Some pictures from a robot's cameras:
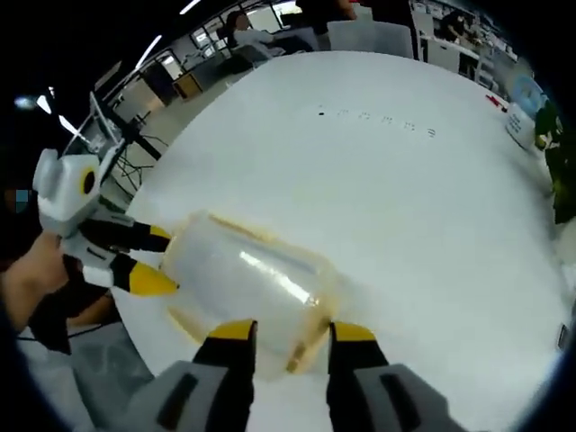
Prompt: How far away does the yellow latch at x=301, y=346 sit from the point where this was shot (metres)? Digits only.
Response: 0.114

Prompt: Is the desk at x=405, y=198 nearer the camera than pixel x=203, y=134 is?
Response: yes

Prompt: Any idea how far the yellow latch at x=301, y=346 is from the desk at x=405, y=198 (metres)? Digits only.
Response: 0.200

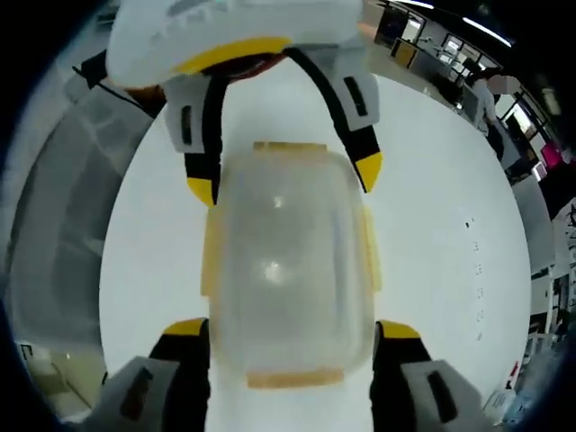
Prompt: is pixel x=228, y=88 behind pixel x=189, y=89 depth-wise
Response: yes

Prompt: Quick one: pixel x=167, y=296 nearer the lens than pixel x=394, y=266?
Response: yes

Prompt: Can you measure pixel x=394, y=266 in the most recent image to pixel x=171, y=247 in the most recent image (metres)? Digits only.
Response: 0.257

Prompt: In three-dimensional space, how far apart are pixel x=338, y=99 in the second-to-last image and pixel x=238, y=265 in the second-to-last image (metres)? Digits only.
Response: 0.375

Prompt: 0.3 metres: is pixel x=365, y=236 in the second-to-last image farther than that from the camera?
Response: no

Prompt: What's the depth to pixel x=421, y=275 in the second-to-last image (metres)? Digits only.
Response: 0.161

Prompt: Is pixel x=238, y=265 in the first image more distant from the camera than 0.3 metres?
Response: no

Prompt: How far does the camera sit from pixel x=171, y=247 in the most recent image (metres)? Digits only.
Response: 0.183

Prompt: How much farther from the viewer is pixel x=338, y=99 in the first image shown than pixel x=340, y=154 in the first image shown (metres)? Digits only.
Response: 0.065

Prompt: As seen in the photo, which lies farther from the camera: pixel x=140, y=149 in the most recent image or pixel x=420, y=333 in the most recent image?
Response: pixel x=140, y=149 in the most recent image

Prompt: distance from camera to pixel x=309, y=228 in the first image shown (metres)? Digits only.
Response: 0.224

